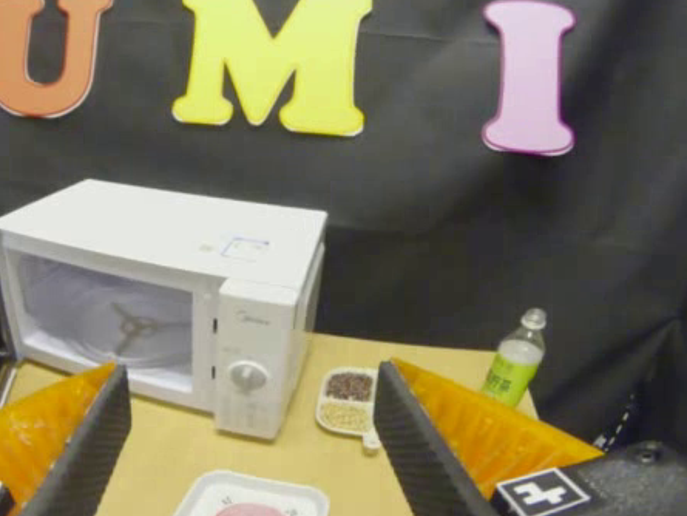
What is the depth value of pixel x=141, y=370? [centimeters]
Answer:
62.2 cm
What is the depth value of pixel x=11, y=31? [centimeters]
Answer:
73.6 cm
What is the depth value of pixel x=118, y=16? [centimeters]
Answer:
73.7 cm
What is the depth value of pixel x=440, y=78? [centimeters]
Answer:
78.5 cm
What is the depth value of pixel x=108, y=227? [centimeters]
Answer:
57.9 cm
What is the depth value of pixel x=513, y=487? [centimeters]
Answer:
8.7 cm
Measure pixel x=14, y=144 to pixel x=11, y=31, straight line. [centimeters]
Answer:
28.0 cm
